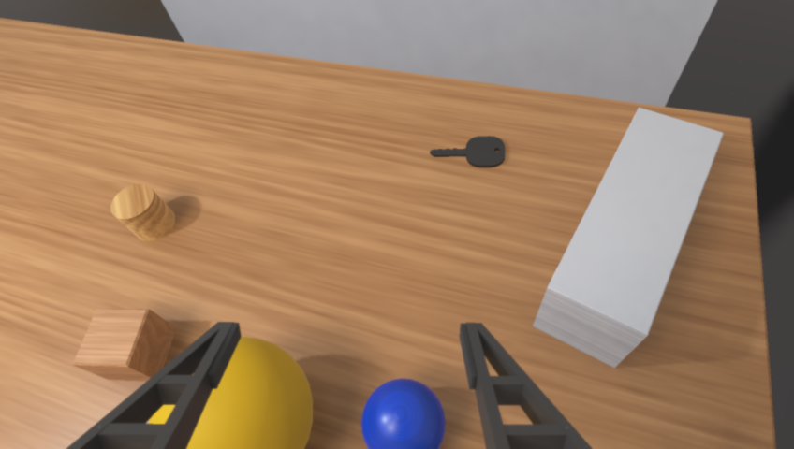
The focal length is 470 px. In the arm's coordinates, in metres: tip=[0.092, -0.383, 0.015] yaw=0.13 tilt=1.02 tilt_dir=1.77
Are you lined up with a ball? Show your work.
Ball: at (403, 416)
Spot straight below the gripper: (394, 410)
Error right in the image ~ 0.004 m
Error up in the image ~ -0.003 m
Image right, in the arm's axes = (cos(yaw), sin(yaw)) = (cos(0.13), sin(0.13)) = (0.992, 0.130)
Image up, in the arm's axes = (-sin(yaw), cos(yaw)) = (-0.130, 0.992)
Move = error right * image right + error up * image up = 0.004 * (0.992, 0.130) + (-0.003) * (-0.130, 0.992) = (0.004, -0.002) m
Goal = tip + move = (0.092, -0.383) + (0.004, -0.002) = (0.096, -0.385) m
Length of the move = sqrt(0.004**2 + (-0.002)**2) = 0.004 m
Lined up (within 0.02 m)? 0.004 < 0.02, so yes
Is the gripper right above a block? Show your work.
Block: at (629, 238)
Spot straight below the gripper: (394, 410)
Error right in the image ~ 0.116 m
Error up in the image ~ 0.075 m
Image right, in the arm's axes = (cos(yaw), sin(yaw)) = (cos(0.13), sin(0.13)) = (0.992, 0.130)
Image up, in the arm's axes = (-sin(yaw), cos(yaw)) = (-0.130, 0.992)
Move = error right * image right + error up * image up = 0.116 * (0.992, 0.130) + 0.075 * (-0.130, 0.992) = (0.105, 0.089) m
Goal = tip + move = (0.092, -0.383) + (0.105, 0.089) = (0.197, -0.294) m
Length of the move = sqrt(0.105**2 + 0.089**2) = 0.138 m
Lined up (within 0.02 m)? 0.138 >= 0.02, so no
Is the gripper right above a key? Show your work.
Key: at (477, 152)
Spot straight below the gripper: (394, 410)
Error right in the image ~ 0.055 m
Error up in the image ~ 0.178 m
Image right, in the arm's axes = (cos(yaw), sin(yaw)) = (cos(0.13), sin(0.13)) = (0.992, 0.130)
Image up, in the arm's axes = (-sin(yaw), cos(yaw)) = (-0.130, 0.992)
Move = error right * image right + error up * image up = 0.055 * (0.992, 0.130) + 0.178 * (-0.130, 0.992) = (0.031, 0.184) m
Goal = tip + move = (0.092, -0.383) + (0.031, 0.184) = (0.123, -0.199) m
Length of the move = sqrt(0.031**2 + 0.184**2) = 0.187 m
Lined up (within 0.02 m)? 0.187 >= 0.02, so no
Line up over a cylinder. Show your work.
Cylinder: at (143, 212)
Spot straight below the gripper: (394, 410)
Error right in the image ~ -0.164 m
Error up in the image ~ 0.127 m
Image right, in the arm's axes = (cos(yaw), sin(yaw)) = (cos(0.13), sin(0.13)) = (0.992, 0.130)
Image up, in the arm's axes = (-sin(yaw), cos(yaw)) = (-0.130, 0.992)
Move = error right * image right + error up * image up = -0.164 * (0.992, 0.130) + 0.127 * (-0.130, 0.992) = (-0.179, 0.105) m
Goal = tip + move = (0.092, -0.383) + (-0.179, 0.105) = (-0.087, -0.278) m
Length of the move = sqrt((-0.179)**2 + 0.105**2) = 0.208 m
Lined up before the move (within 0.02 m)? 0.208 >= 0.02, so no
